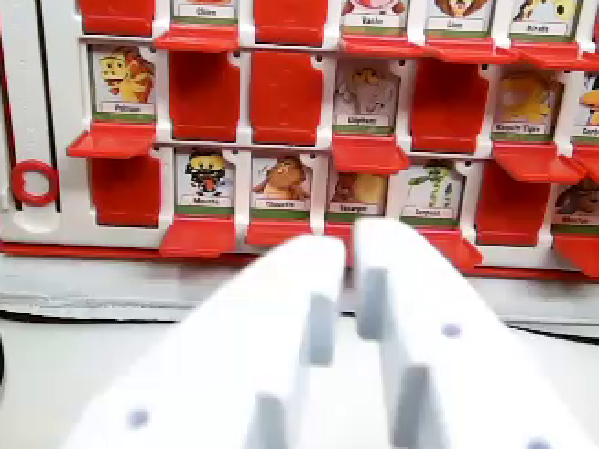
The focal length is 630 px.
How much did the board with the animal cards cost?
Can't tell from the photo.
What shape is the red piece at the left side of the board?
It is shaped like a ring.
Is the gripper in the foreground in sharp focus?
No, the gripper looks blurry.
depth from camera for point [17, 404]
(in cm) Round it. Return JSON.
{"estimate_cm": 27}
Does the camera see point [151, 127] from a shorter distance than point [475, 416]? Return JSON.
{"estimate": false}
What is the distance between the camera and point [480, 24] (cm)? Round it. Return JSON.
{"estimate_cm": 24}
